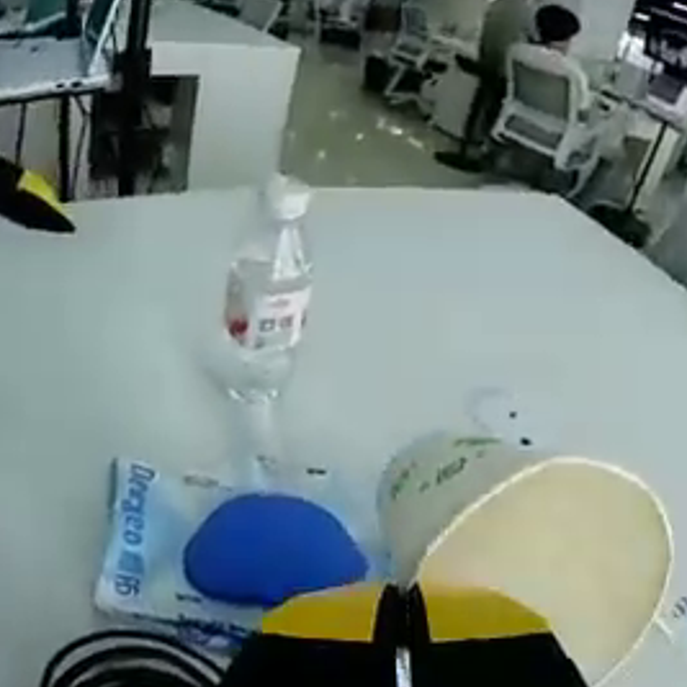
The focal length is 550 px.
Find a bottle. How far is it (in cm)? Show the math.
Location: (268, 292)
Edge pixels: (227, 284), (309, 292)
Apparent size = sqrt((309 - 227)^2 + (292 - 284)^2) = 82 px
Actual size ≈ 5.9 cm
Distance = focal length * actual size / apparent size = 550 * 5.9 / 82 = 39.6 cm
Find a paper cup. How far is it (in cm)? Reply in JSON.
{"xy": [559, 533], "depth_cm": 12.2}
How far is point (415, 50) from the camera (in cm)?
443.8
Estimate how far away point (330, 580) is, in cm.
31.2
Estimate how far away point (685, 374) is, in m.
0.654
